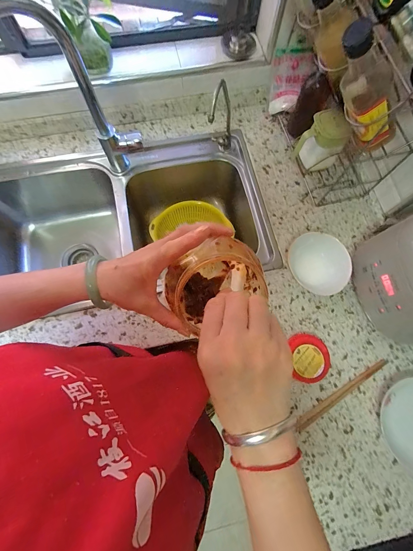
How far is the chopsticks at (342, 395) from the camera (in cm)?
52.6
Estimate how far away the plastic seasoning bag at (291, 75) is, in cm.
61.9
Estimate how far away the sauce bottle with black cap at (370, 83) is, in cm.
39.9
